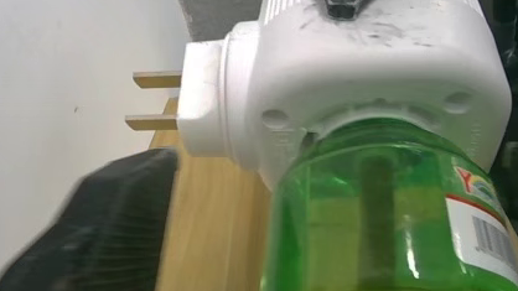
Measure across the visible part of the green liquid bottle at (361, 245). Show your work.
Actual size ≈ 3.8 cm
Edge pixels: (268, 245), (511, 245)
Apparent size = 511 - 268 = 243 px
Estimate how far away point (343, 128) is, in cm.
8.8
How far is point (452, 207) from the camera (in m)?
0.07
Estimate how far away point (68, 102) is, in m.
0.36
